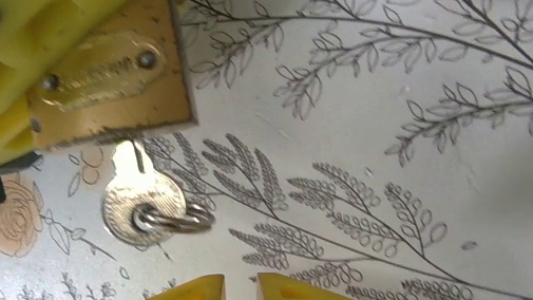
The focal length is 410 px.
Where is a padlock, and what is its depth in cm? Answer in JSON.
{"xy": [113, 79], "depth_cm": 7.2}
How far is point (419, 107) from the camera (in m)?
0.098
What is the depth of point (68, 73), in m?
0.072
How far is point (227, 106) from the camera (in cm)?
11.6
